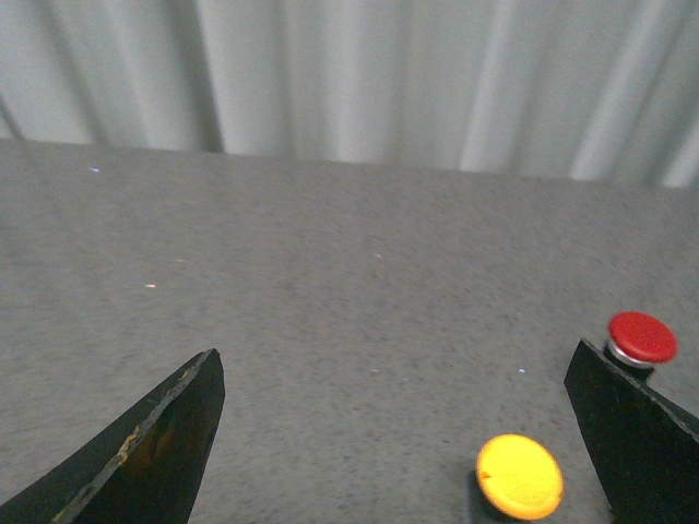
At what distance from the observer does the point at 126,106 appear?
0.583m

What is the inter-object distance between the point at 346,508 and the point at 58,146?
0.656 metres

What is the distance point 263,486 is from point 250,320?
143 millimetres

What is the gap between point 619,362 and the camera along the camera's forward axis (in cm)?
26.9

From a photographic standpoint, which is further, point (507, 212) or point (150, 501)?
point (507, 212)

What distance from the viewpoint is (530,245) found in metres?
0.461

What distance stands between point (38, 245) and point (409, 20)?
0.467 metres

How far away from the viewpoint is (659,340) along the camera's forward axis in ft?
0.853

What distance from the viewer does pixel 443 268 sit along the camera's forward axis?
0.430 metres

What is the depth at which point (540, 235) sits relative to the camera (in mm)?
476

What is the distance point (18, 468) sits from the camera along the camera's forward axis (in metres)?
0.274

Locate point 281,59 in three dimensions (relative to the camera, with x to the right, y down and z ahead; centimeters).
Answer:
(-8.2, -25.3, 52.4)

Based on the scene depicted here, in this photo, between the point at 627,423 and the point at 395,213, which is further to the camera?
the point at 395,213

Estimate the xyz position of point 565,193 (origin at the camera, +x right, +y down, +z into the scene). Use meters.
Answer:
(0.273, -0.095, 0.549)

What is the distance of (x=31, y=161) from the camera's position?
23.72 inches

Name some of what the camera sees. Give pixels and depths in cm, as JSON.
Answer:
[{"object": "yellow cap", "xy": [521, 476], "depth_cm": 19.9}]

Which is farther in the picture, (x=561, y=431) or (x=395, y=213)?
(x=395, y=213)

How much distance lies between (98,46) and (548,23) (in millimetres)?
526
